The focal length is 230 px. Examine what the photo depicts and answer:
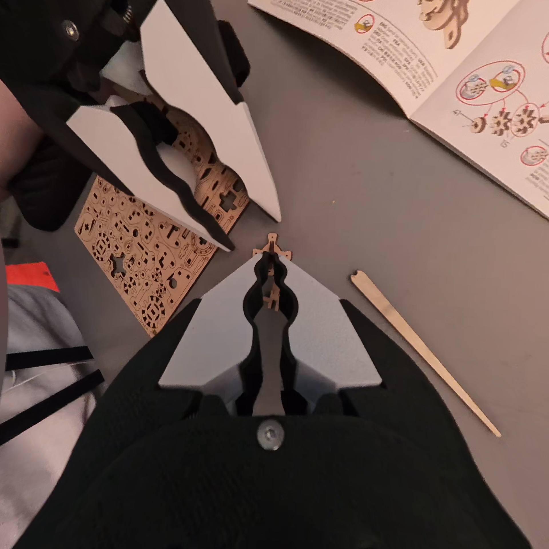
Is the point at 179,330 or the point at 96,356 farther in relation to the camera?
the point at 96,356

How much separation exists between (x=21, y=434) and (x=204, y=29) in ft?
1.049

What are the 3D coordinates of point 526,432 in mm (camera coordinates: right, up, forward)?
(122, -76, 111)

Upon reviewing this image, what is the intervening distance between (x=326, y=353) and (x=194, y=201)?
12.0 centimetres

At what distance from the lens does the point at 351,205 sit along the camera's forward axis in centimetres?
14.0

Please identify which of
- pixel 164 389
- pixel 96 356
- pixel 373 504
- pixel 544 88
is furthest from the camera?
pixel 96 356

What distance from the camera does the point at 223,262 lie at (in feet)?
0.592

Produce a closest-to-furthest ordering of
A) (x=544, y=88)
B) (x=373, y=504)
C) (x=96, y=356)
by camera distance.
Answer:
(x=373, y=504)
(x=544, y=88)
(x=96, y=356)

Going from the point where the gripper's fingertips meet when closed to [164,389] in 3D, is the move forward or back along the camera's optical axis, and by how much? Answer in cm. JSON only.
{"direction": "back", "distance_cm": 9.0}

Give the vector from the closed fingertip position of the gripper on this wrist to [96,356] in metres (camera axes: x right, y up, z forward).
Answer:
(-0.193, -0.103, 0.098)

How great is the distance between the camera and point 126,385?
6.4 cm

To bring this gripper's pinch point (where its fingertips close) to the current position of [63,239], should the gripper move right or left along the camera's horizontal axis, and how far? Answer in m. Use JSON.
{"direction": "left", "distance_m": 0.246}

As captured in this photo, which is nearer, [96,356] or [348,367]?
[348,367]

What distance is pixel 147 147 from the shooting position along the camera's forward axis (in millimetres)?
121

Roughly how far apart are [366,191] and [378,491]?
0.134 metres

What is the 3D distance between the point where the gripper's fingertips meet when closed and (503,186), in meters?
0.123

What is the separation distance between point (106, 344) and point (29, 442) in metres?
0.091

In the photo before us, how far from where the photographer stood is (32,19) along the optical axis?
86 millimetres

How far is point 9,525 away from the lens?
0.553ft

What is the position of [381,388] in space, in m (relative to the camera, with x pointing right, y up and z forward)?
(0.029, -0.031, 0.063)

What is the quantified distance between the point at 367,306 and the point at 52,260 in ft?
1.174

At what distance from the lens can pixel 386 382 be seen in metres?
0.064

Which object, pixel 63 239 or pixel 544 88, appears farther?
pixel 63 239

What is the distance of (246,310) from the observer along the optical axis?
0.090 metres

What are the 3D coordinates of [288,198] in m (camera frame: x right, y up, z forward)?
(0.010, 0.052, 0.156)

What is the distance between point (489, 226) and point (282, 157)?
0.123 meters

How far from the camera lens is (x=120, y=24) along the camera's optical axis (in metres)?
0.089
